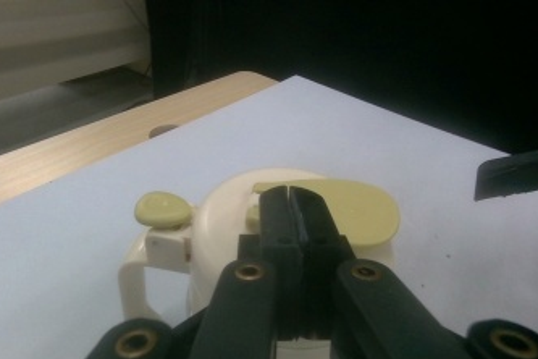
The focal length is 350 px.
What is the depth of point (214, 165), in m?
0.354
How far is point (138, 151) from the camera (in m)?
0.359
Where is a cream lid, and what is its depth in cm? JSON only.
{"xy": [223, 207], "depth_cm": 13.5}
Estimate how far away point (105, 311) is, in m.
0.222
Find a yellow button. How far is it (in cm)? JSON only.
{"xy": [163, 211], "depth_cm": 13.6}
